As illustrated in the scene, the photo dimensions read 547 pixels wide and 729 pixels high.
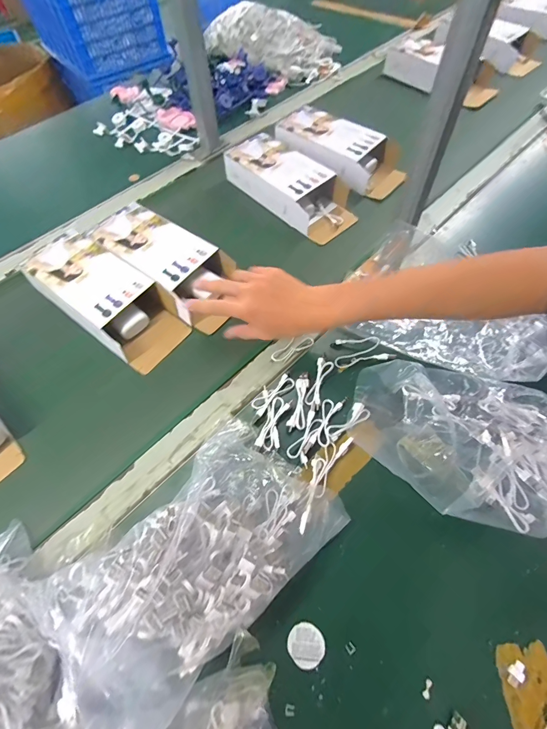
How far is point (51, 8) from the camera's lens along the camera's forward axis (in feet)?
4.597

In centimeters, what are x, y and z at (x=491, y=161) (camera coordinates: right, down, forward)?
(40.7, -37.8, 65.4)

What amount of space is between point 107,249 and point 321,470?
0.432 meters

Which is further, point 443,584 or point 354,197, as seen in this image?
point 354,197

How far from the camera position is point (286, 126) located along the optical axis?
0.654m

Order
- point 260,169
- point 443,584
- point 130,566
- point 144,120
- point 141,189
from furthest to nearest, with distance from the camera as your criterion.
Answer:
1. point 144,120
2. point 141,189
3. point 260,169
4. point 443,584
5. point 130,566

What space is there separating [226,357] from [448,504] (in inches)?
16.73

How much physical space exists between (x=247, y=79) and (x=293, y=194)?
41.8 centimetres

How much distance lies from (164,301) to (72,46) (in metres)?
1.712

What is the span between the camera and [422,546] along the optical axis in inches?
16.90

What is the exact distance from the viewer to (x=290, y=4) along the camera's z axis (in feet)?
6.374

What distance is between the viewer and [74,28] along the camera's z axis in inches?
55.57

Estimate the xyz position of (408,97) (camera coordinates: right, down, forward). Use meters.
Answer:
(0.292, -0.575, 0.756)

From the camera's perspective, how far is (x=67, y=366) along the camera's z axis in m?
0.544

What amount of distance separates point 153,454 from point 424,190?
18.85 inches

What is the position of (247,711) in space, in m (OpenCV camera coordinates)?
(-0.023, 0.299, 0.302)

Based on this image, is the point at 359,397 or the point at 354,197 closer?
the point at 359,397

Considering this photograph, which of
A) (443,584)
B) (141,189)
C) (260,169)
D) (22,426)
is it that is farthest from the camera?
(141,189)

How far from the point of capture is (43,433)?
51.5 cm

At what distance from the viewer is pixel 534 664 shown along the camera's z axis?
1.046 ft

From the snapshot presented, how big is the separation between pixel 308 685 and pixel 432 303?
385 millimetres

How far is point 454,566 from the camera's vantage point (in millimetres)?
414

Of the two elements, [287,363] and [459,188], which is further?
[459,188]
